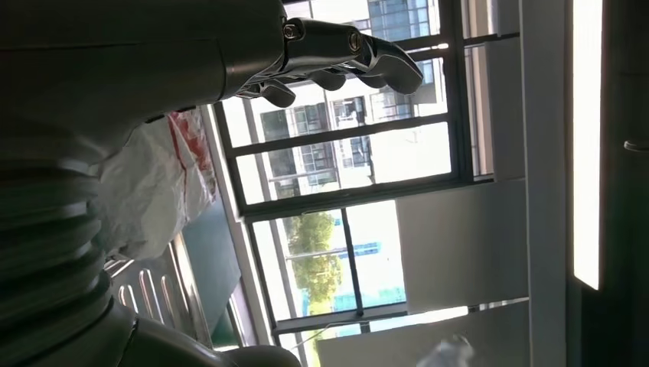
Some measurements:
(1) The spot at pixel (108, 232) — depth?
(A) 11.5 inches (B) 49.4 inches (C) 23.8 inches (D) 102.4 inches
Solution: A
